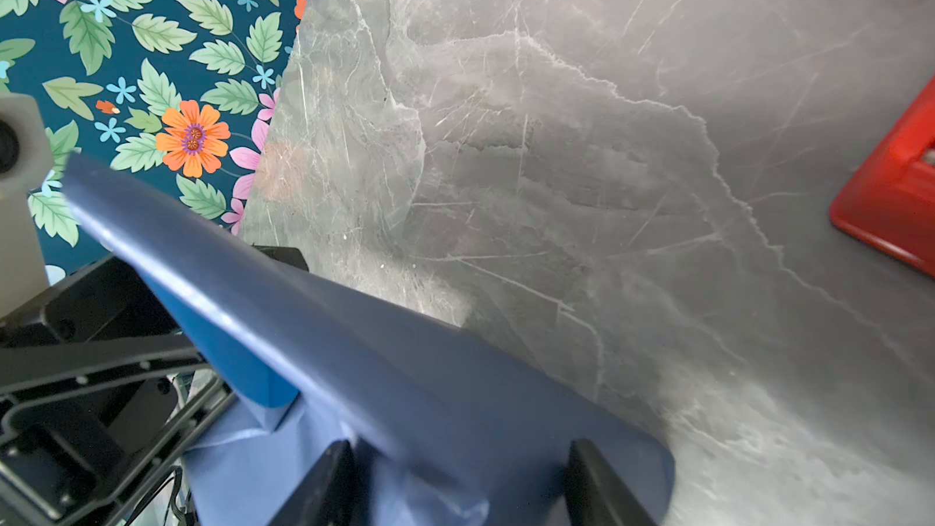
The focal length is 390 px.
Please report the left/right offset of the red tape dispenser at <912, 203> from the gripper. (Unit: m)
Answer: 0.114 metres right
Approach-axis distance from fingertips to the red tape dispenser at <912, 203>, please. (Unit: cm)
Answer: around 2.7 centimetres
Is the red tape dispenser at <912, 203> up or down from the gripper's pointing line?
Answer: up
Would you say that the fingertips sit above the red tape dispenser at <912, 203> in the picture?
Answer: no
